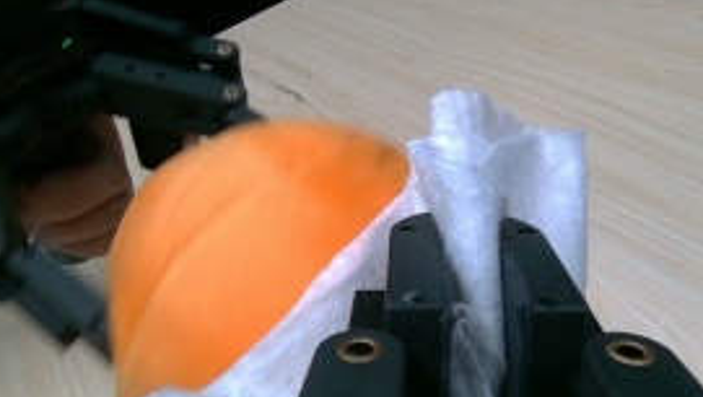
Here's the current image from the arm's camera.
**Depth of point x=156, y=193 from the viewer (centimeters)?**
Roughly 14.0 centimeters

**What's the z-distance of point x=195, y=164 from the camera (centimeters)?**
Roughly 13.8 centimeters

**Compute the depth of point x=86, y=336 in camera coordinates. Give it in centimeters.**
Roughly 13.9 centimeters

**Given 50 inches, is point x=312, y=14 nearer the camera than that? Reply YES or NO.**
YES

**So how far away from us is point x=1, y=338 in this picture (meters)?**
Roughly 0.314 meters

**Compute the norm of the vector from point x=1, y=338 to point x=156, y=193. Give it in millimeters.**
Roughly 236 millimeters

